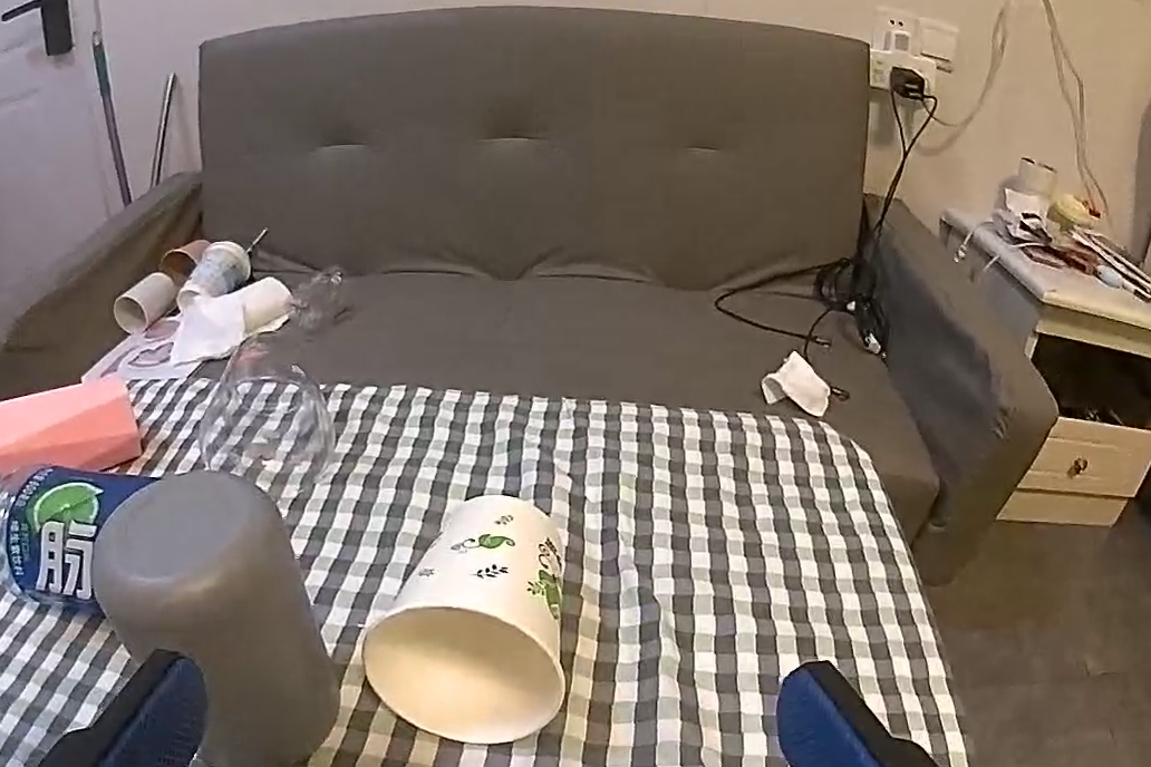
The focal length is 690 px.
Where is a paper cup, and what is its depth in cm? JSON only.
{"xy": [467, 660], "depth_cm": 26.0}
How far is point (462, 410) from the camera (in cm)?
42.7
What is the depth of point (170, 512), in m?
0.205
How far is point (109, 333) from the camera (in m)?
0.976
